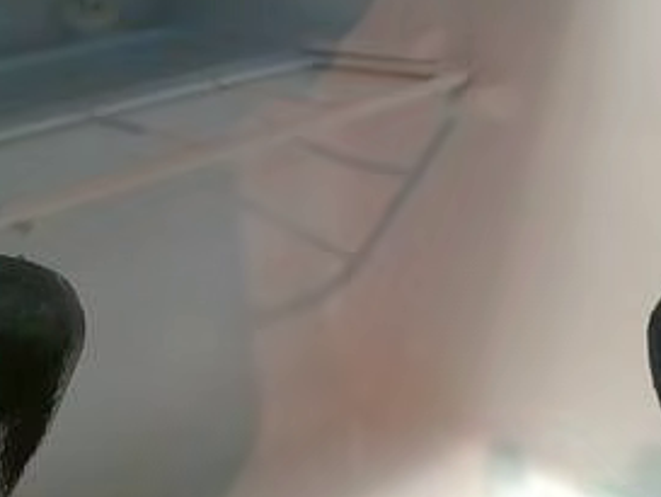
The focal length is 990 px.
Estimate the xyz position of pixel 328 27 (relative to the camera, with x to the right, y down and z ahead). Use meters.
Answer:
(-0.002, -0.096, 0.427)

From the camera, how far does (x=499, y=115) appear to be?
381 mm

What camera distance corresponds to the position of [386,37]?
1.335 ft

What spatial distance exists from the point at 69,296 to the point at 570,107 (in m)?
0.29

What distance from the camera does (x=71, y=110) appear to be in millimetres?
375

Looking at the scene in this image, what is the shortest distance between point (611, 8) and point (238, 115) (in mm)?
138

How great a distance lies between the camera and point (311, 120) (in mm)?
363

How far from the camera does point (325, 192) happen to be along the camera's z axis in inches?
17.80

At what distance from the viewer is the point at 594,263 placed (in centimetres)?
37.4

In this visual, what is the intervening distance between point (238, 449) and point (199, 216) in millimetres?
114

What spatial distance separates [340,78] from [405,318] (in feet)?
0.39

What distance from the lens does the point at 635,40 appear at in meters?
0.33

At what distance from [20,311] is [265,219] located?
35.0cm

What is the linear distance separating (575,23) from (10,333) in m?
0.29

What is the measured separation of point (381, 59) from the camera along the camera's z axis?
1.342 feet

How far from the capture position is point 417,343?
46.3cm

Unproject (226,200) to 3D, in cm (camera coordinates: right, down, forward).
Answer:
(-4.5, -2.1, 42.1)

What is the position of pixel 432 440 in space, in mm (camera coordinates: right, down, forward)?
(47, 90, 469)
